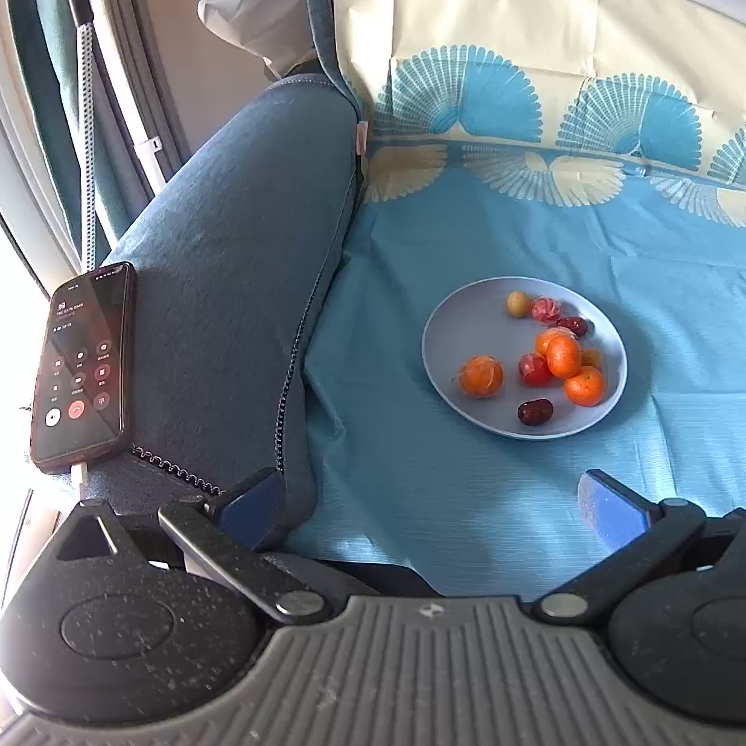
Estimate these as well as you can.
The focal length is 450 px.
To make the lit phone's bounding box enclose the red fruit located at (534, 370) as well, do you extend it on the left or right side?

right

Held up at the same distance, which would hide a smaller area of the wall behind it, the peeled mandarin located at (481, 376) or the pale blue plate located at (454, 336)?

the peeled mandarin

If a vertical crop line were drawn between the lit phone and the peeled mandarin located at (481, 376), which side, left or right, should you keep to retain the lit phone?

left

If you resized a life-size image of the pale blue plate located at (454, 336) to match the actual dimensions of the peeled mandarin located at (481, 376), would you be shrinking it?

yes

